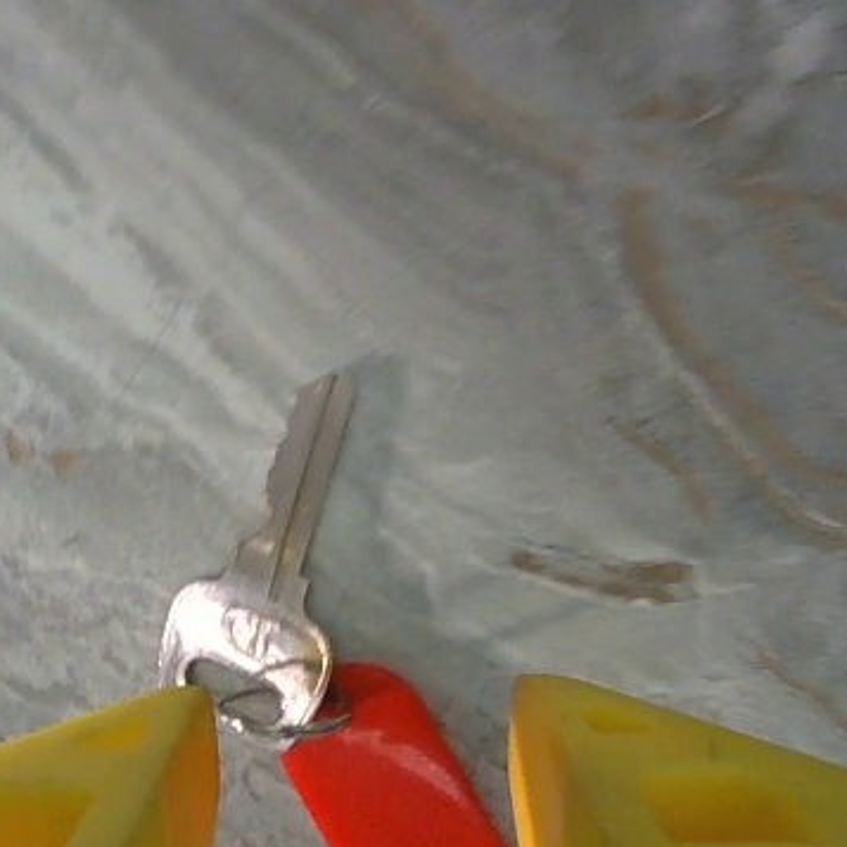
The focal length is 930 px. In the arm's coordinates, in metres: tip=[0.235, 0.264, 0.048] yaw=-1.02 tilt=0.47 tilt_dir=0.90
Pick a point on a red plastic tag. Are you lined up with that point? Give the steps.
Red plastic tag: pixel (399, 803)
Spot straight below the gripper: (406, 630)
Offset right in the image: about -0.001 m
Offset up in the image: about -0.023 m
Image right, in the arm's axes = (cos(yaw), sin(yaw)) = (cos(-1.02), sin(-1.02)) = (0.523, -0.852)
Image up, in the arm's axes = (-sin(yaw), cos(yaw)) = (0.852, 0.523)
Move = offset right * image right + offset up * image up = -0.001 * (0.523, -0.852) + (-0.023) * (0.852, 0.523) = (-0.020, -0.011) m
New position = tip + move = (0.235, 0.264) + (-0.020, -0.011) = (0.215, 0.253) m
Distance to move = sqrt((-0.020)^2 + (-0.011)^2) = 0.023 m
Lined up (within 0.02 m)? 0.023 >= 0.02, so no
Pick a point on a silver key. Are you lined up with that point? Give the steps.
Silver key: pixel (274, 577)
Spot straight below the gripper: (406, 630)
Offset right in the image: about -0.019 m
Offset up in the image: about 0.008 m
Image right, in the arm's axes = (cos(yaw), sin(yaw)) = (cos(-1.02), sin(-1.02)) = (0.523, -0.852)
Image up, in the arm's axes = (-sin(yaw), cos(yaw)) = (0.852, 0.523)
Move = offset right * image right + offset up * image up = -0.019 * (0.523, -0.852) + 0.008 * (0.852, 0.523) = (-0.003, 0.020) m
New position = tip + move = (0.235, 0.264) + (-0.003, 0.020) = (0.232, 0.284) m
Distance to move = sqrt((-0.003)^2 + 0.020^2) = 0.02022 m
Lined up (within 0.02 m)? 0.02022 >= 0.02, so no
